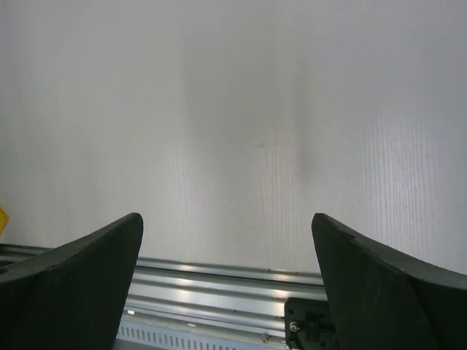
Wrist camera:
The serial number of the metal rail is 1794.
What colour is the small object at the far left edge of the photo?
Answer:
Yellow-orange
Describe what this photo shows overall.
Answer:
The photo looks onto a plain, pale surface that fills most of the view. Two dark gripper fingers reach in from the lower left and lower right. Along the bottom run some long metallic rails, with a dark part near the lower middle.
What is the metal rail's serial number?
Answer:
The metal rail's serial number is 1794.
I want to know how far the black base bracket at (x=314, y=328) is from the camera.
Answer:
38.1 cm
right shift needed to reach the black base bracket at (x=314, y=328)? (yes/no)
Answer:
Yes
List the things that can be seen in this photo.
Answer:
A pale flat surface, two dark gripper fingers, silvery metal rails, a black part by the rails and a bit of something yellow at the left edge.
